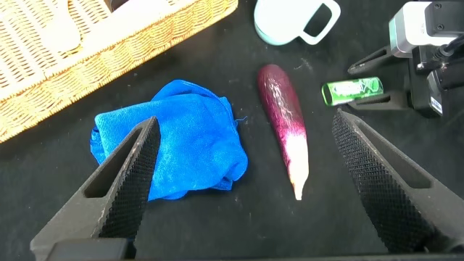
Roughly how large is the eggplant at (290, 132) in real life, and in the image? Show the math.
Physical size ≈ 15.0 cm
Opposite edges: (267, 65), (307, 178)
Size in pixels = √((307 − 267)² + (178 − 65)²) = 120 px
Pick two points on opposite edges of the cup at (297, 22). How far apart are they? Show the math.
Physical size ≈ 10.5 cm
Opposite edges: (254, 22), (335, 22)
Size in pixels = 335 − 254 = 81 px
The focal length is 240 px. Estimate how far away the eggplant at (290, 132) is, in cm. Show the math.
Depth = focal length × physical size ÷ size in pixels = 240 × 15.0 ÷ 120 = 30.0 cm
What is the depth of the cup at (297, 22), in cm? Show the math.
Depth = focal length × physical size ÷ size in pixels = 240 × 10.5 ÷ 81 = 31.1 cm
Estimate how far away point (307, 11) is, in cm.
29.4
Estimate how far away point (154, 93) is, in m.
0.303
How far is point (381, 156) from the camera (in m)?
0.088
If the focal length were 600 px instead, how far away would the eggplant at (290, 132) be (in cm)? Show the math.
Depth = focal length × physical size ÷ size in pixels = 600 × 15.0 ÷ 120 = 75.0 cm
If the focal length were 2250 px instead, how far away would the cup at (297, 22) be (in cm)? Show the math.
Depth = focal length × physical size ÷ size in pixels = 2250 × 10.5 ÷ 81 = 291.7 cm
